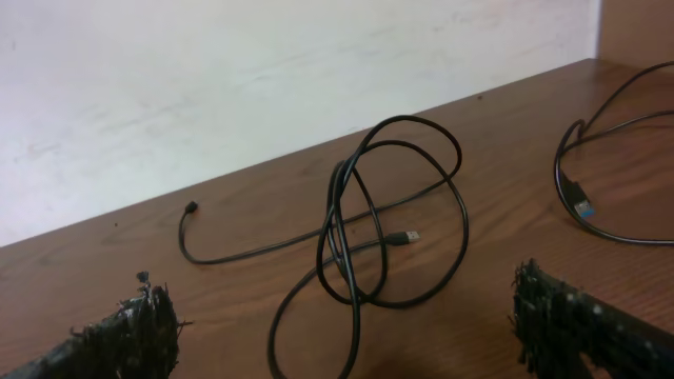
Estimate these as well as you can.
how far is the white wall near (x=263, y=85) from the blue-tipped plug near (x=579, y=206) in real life Approximately 45.9 centimeters
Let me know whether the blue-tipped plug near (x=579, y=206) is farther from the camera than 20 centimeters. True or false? True
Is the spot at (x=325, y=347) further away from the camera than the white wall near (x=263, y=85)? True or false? False
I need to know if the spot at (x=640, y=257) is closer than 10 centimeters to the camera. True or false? False
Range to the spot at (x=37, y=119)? Approximately 53.0 centimeters
